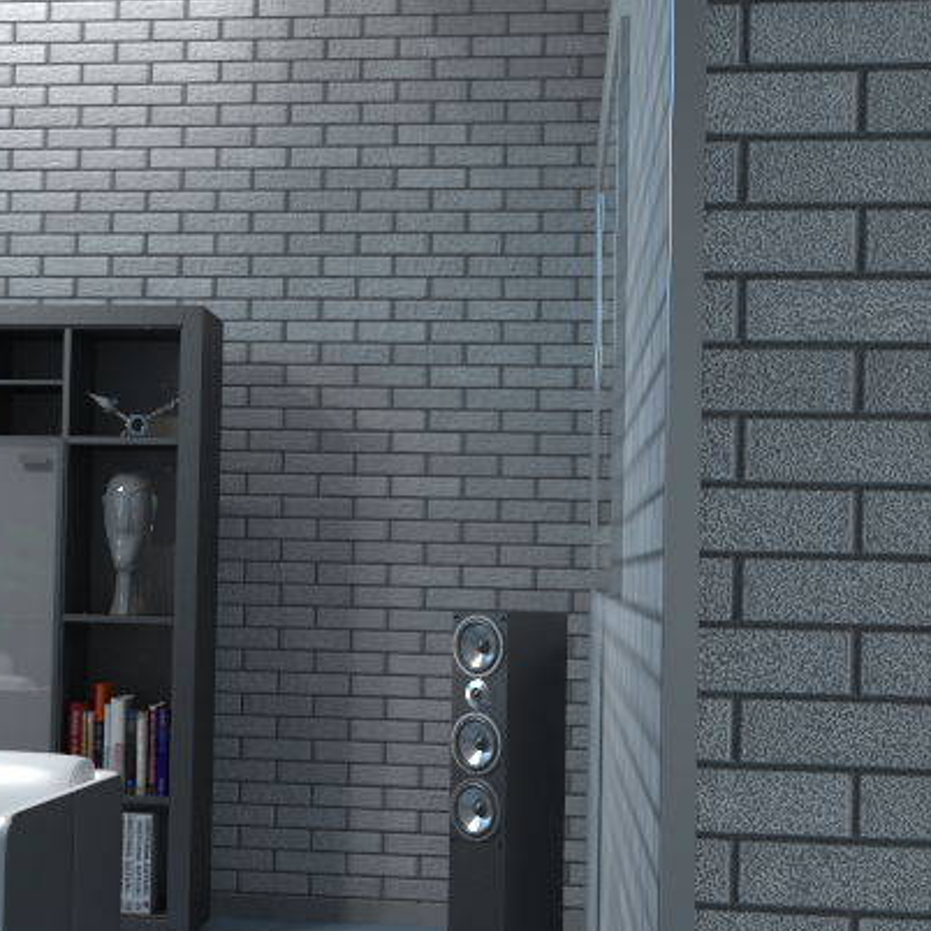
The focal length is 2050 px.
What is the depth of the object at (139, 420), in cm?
637.7
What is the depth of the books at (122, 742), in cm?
629.1
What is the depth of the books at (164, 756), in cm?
627.4
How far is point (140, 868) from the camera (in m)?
6.20
